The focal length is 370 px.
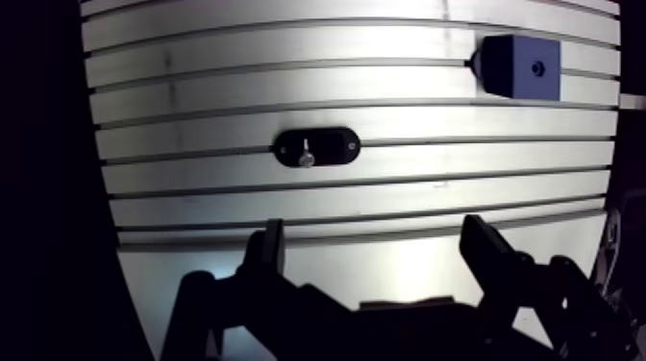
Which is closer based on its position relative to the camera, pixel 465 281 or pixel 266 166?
pixel 266 166

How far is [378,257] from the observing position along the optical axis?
1.608ft

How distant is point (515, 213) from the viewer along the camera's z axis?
491 mm

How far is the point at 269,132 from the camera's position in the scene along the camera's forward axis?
44.6cm

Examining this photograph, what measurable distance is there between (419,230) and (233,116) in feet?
0.95

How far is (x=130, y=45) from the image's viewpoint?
410 mm

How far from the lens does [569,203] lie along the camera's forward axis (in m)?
0.49

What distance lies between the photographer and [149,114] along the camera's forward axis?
17.03 inches

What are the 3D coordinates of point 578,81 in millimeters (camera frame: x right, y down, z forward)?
(400, -154, 425)

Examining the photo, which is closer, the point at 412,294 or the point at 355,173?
the point at 355,173

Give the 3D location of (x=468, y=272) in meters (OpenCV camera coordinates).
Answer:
(0.239, 0.132, 0.507)

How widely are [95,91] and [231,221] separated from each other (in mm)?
259

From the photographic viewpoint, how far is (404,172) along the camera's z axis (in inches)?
18.33

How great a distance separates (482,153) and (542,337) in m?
0.42

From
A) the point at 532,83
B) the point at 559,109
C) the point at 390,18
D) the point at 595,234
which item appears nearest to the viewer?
the point at 532,83

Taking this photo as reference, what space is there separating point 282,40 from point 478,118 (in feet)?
0.88

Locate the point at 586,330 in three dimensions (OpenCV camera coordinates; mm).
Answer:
(86, 45, 83)

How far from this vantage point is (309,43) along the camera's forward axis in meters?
0.41

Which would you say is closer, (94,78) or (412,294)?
(94,78)

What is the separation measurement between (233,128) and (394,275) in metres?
0.30

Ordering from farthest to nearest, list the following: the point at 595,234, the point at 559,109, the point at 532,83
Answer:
the point at 595,234 > the point at 559,109 > the point at 532,83

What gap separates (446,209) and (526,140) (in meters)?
0.16

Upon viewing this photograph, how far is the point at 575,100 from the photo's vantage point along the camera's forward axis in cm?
43.4
